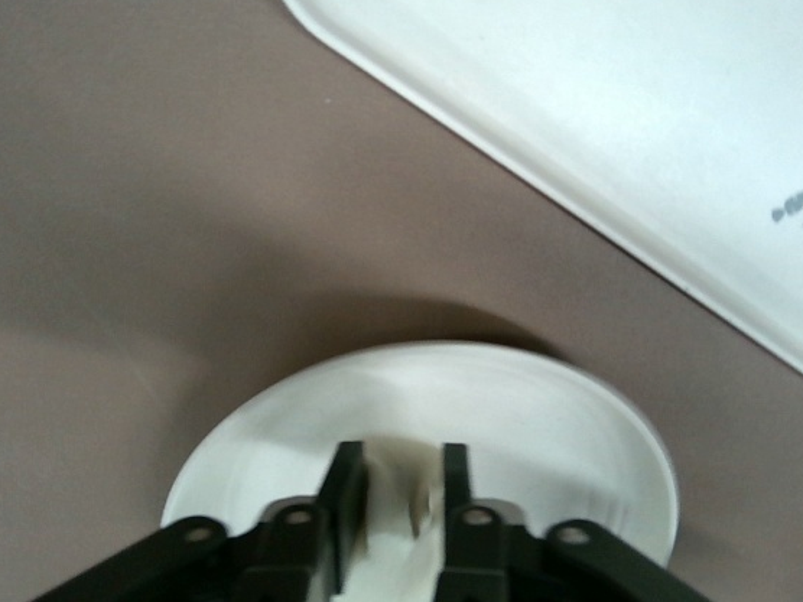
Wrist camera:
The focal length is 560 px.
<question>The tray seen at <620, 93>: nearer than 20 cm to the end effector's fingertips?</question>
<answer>Yes.</answer>
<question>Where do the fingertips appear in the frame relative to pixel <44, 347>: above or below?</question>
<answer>Below.</answer>
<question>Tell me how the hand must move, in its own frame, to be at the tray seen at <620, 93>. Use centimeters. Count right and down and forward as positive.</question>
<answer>[6.5, -11.9, 1.4]</answer>
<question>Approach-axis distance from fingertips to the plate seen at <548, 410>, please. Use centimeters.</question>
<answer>2.4</answer>
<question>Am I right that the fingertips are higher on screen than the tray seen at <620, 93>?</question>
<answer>No.</answer>
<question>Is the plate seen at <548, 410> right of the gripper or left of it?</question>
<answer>right</answer>
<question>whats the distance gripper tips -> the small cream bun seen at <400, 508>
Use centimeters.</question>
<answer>0.9</answer>
